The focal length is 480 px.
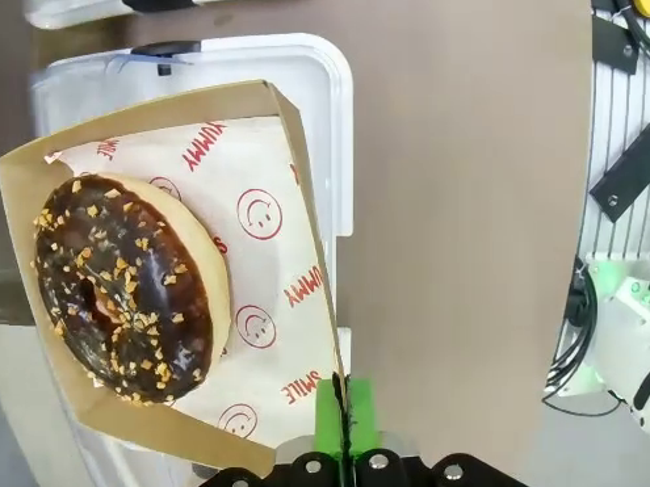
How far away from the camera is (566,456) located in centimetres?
127.3

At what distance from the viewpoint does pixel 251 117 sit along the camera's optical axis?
13.9cm

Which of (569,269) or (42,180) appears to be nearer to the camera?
(42,180)

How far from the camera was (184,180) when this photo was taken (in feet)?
0.500

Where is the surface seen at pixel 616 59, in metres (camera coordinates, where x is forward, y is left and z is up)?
(0.521, -0.390, 0.249)

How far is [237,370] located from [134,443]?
0.204ft

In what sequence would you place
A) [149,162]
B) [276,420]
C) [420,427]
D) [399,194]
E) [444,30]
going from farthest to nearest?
[420,427]
[399,194]
[444,30]
[276,420]
[149,162]

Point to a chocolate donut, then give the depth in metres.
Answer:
[130, 289], 0.138 metres

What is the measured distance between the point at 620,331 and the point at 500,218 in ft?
1.007

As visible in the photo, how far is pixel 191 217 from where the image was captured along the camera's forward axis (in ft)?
0.494

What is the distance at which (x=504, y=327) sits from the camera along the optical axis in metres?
0.499

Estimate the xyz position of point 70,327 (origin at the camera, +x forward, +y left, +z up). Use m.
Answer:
(0.157, 0.094, -0.030)

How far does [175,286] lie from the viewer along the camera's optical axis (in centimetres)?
14.0

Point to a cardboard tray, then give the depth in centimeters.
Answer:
(279, 198), 14.8 centimeters

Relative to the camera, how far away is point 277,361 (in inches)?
6.64

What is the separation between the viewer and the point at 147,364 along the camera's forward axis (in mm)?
148

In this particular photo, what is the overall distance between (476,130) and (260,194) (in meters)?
0.337

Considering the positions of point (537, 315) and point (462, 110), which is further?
point (537, 315)

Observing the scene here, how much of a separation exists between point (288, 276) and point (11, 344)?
73.73 inches
